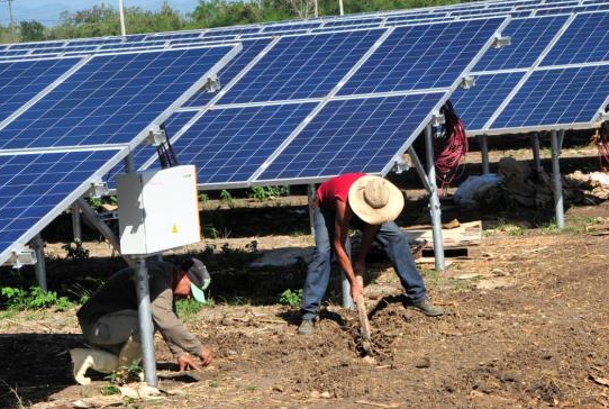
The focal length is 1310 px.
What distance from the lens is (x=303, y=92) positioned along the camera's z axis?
15.2 metres

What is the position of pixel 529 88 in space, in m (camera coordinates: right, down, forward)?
(3.24, -1.67, 18.90)

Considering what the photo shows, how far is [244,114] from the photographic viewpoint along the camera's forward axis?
49.2ft

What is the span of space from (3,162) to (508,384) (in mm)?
4165

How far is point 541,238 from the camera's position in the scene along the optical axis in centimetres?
1684

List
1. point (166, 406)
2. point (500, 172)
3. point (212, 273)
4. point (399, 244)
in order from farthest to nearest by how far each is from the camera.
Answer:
point (500, 172) > point (212, 273) > point (399, 244) > point (166, 406)

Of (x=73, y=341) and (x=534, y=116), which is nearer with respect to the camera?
(x=73, y=341)

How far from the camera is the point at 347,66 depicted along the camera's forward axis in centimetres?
1581

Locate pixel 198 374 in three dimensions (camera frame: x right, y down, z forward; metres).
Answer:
(-0.87, 1.39, 10.73)

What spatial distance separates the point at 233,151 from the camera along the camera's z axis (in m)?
14.0

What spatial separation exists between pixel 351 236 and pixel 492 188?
335 centimetres

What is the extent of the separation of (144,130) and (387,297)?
392 cm

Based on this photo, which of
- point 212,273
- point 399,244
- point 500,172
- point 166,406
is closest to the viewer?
point 166,406

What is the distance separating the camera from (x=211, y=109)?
50.9 feet

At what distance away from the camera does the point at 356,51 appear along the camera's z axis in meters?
16.2

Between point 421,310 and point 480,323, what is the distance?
24.0 inches

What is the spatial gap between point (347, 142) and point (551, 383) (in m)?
4.63

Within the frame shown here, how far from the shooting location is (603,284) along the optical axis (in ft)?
43.7

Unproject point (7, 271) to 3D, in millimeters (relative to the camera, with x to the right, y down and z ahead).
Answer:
(-3870, 871, 17004)

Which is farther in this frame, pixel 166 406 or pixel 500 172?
pixel 500 172

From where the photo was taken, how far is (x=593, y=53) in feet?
64.2

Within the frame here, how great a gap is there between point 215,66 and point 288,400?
289cm

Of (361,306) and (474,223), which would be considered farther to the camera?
(474,223)
